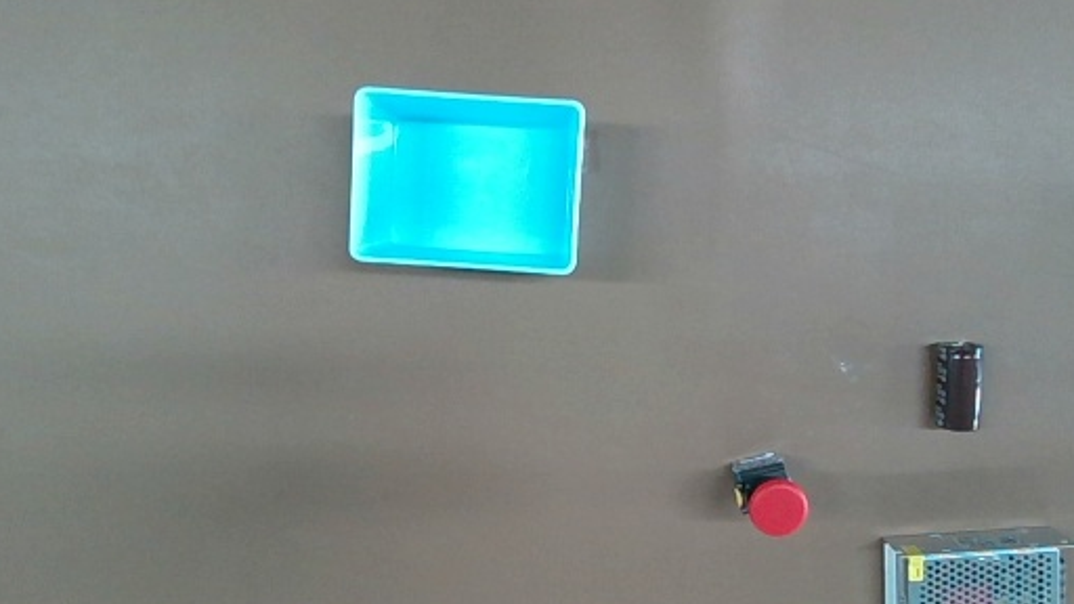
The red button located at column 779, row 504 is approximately 3.9 cm in width.
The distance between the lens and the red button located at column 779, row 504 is 52.7 cm.
